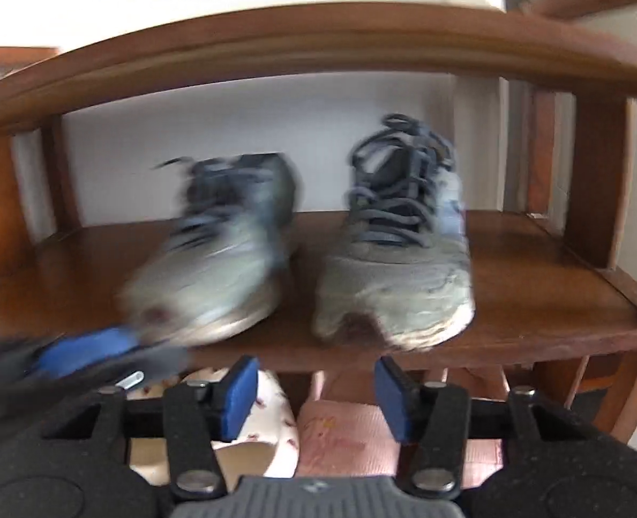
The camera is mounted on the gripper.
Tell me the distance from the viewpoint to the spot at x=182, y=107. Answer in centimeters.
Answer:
50.8 cm
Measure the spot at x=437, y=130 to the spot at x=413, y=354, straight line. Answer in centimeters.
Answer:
36.2 cm
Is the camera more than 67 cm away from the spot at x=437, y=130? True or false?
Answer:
False
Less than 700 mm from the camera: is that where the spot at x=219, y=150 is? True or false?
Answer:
True
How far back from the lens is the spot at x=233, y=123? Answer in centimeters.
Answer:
51.8 cm
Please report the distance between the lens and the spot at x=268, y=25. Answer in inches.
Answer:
7.7 in
